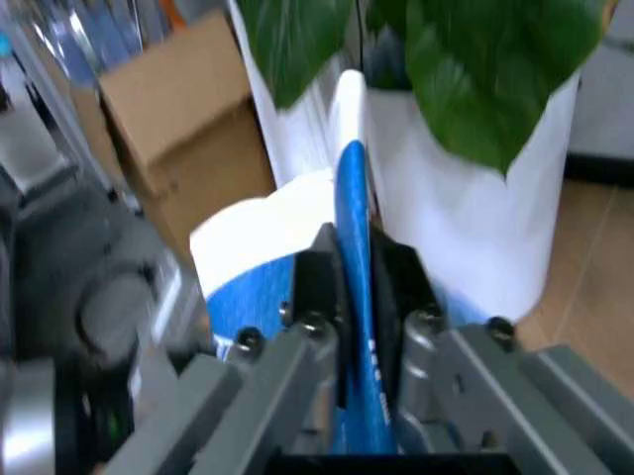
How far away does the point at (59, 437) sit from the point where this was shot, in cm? Around 23 cm.
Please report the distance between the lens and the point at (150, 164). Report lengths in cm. Around 77 cm.
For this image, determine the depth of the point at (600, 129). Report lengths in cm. Around 77 cm.
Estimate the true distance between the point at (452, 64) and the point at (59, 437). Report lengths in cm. Around 46 cm.
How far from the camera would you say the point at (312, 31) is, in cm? Around 33 cm.
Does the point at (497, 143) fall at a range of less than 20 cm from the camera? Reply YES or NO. NO.
